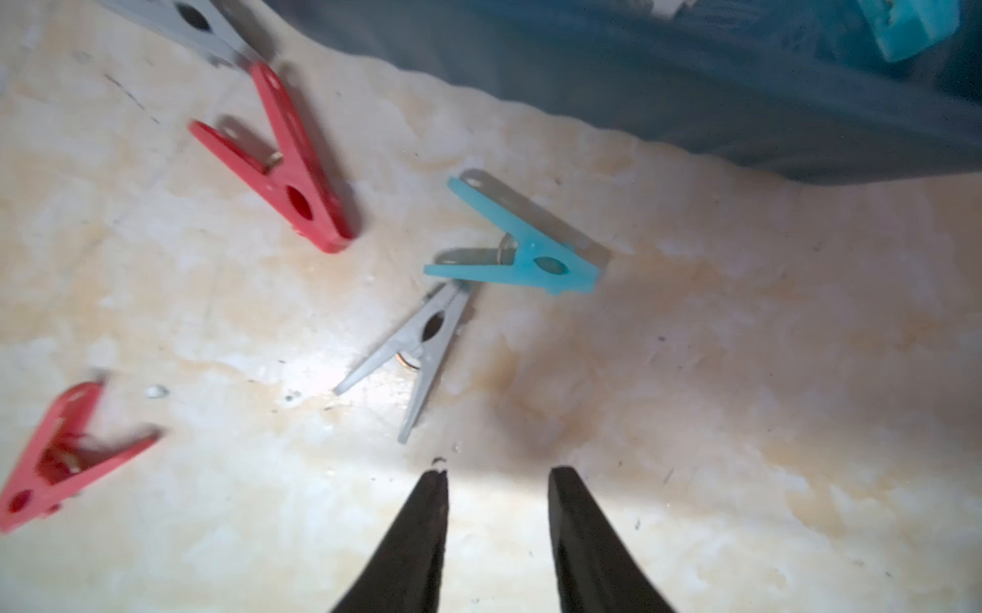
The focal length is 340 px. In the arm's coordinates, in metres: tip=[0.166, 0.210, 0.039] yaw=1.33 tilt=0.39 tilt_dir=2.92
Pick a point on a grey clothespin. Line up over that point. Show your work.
Grey clothespin: pixel (424, 335)
Going straight down, the gripper lands at: (496, 439)
Offset right in the image ≈ -0.026 m
Offset up in the image ≈ 0.037 m
Image right, in the arm's axes = (cos(yaw), sin(yaw)) = (cos(1.33), sin(1.33)) = (0.238, 0.971)
Image up, in the arm's axes = (-sin(yaw), cos(yaw)) = (-0.971, 0.238)
Move = offset right × image right + offset up × image up = -0.026 × (0.238, 0.971) + 0.037 × (-0.971, 0.238) = (-0.042, -0.016) m
Target = tip + move = (0.166, 0.210) + (-0.042, -0.016) = (0.124, 0.194) m
Distance to move = √((-0.042)² + (-0.016)²) = 0.045 m
Lined up before moving (within 0.02 m)? 0.045 ≥ 0.02, so no
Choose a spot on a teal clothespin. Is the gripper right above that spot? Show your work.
Teal clothespin: pixel (547, 266)
Going straight down, the gripper lands at: (496, 439)
Offset right in the image ≈ 0.017 m
Offset up in the image ≈ 0.060 m
Image right, in the arm's axes = (cos(yaw), sin(yaw)) = (cos(1.33), sin(1.33)) = (0.238, 0.971)
Image up, in the arm's axes = (-sin(yaw), cos(yaw)) = (-0.971, 0.238)
Move = offset right × image right + offset up × image up = 0.017 × (0.238, 0.971) + 0.060 × (-0.971, 0.238) = (-0.054, 0.031) m
Target = tip + move = (0.166, 0.210) + (-0.054, 0.031) = (0.112, 0.241) m
Distance to move = √((-0.054)² + 0.031²) = 0.062 m
Lined up (within 0.02 m)? 0.062 ≥ 0.02, so no
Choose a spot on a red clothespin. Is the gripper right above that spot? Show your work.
Red clothespin: pixel (288, 180)
Going straight down, the gripper lands at: (496, 439)
Offset right in the image ≈ -0.065 m
Offset up in the image ≈ 0.084 m
Image right, in the arm's axes = (cos(yaw), sin(yaw)) = (cos(1.33), sin(1.33)) = (0.238, 0.971)
Image up, in the arm's axes = (-sin(yaw), cos(yaw)) = (-0.971, 0.238)
Move = offset right × image right + offset up × image up = -0.065 × (0.238, 0.971) + 0.084 × (-0.971, 0.238) = (-0.097, -0.043) m
Target = tip + move = (0.166, 0.210) + (-0.097, -0.043) = (0.069, 0.167) m
Distance to move = √((-0.097)² + (-0.043)²) = 0.106 m
Lined up (within 0.02 m)? 0.106 ≥ 0.02, so no
